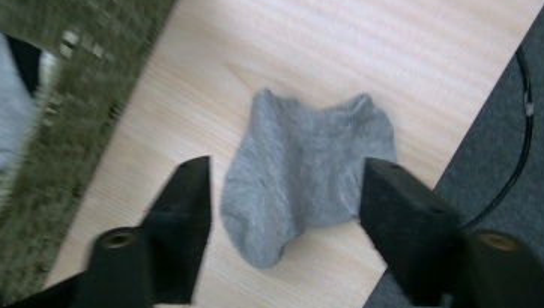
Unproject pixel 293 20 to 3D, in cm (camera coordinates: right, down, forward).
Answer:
(1.3, -8.0, 19.8)

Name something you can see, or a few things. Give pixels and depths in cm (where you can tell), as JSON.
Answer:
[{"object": "table", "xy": [427, 146], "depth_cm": 19.5}, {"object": "grey sock", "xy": [305, 175], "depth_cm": 19.9}, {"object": "cable", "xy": [528, 132]}]

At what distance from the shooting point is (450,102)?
19.4cm

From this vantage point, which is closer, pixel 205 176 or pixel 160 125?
pixel 205 176

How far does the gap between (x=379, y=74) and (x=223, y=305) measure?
0.174m

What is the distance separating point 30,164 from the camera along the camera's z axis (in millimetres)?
148

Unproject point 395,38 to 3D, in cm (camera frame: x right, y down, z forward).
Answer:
(7.2, -6.7, 19.4)

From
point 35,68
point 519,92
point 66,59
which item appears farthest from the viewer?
point 519,92

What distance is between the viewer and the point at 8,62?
18.0 cm

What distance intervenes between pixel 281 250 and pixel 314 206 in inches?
1.32

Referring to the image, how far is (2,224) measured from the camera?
148 mm

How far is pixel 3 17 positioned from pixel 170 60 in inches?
4.02

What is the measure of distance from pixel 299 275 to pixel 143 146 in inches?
5.09

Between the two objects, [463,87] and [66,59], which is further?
[463,87]

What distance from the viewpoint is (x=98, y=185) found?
0.693 ft

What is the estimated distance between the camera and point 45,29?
0.123 m

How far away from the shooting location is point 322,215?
7.87 inches

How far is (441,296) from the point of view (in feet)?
0.249
